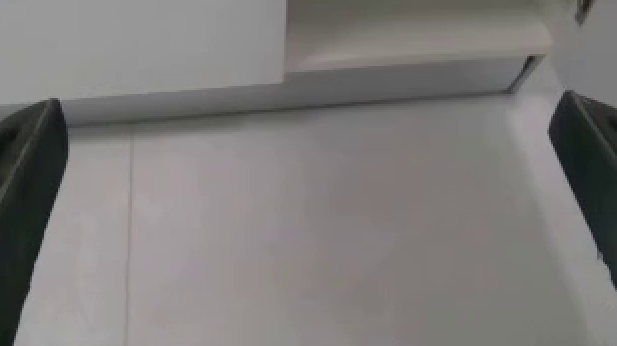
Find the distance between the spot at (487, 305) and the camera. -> Roughly 802mm.
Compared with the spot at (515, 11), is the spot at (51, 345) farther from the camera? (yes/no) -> No.
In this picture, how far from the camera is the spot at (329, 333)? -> Roughly 757mm.
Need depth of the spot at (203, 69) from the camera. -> Roughly 789mm.
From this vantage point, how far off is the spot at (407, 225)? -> Roughly 855mm.
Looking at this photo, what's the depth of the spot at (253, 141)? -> Roughly 908mm.
